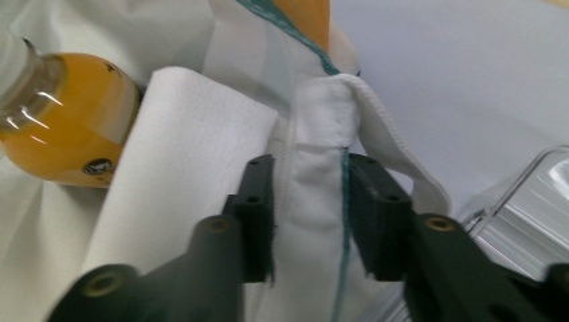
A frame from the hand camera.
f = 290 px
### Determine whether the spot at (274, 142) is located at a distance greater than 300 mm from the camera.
nope

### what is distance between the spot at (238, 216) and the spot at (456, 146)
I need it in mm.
186 mm

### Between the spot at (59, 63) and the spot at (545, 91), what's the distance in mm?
283 mm

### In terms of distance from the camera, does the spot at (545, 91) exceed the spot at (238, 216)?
yep

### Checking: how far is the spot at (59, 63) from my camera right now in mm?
112 mm

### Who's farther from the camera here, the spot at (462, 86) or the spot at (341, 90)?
the spot at (462, 86)

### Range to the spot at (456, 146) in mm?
202 mm

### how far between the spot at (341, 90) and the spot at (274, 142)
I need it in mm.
32 mm

